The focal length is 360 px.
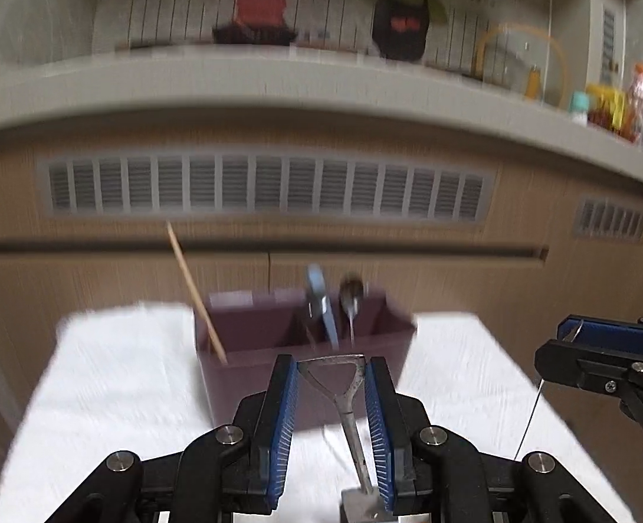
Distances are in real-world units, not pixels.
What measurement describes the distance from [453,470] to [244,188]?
0.37 meters

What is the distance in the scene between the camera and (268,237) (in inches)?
16.81

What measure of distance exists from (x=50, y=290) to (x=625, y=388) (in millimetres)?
577

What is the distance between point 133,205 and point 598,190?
69.5cm

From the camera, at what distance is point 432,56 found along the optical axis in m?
0.86

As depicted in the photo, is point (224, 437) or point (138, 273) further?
point (138, 273)

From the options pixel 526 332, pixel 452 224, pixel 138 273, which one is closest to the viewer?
pixel 138 273

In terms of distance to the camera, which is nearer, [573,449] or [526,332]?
[573,449]

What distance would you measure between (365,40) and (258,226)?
70.3cm

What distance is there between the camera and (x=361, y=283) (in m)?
0.35

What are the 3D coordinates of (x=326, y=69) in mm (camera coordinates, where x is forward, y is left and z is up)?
(331, -4, 193)

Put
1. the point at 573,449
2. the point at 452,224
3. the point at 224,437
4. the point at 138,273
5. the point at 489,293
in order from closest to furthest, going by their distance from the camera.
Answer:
the point at 224,437 < the point at 573,449 < the point at 138,273 < the point at 452,224 < the point at 489,293

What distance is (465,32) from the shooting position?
0.84m

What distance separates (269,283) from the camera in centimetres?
45.6

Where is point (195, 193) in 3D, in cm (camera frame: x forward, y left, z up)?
(38.7, 14.2, 7.6)

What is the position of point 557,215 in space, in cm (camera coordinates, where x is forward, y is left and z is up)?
(48.2, -37.0, 7.5)

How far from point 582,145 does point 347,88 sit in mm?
358

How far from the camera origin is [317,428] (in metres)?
0.32

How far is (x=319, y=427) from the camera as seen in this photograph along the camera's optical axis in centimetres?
31.7

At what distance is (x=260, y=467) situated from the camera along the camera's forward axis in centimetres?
7.3

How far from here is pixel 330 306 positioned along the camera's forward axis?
34.3cm

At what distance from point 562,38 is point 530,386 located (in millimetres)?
1090

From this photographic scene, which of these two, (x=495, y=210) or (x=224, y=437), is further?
(x=495, y=210)
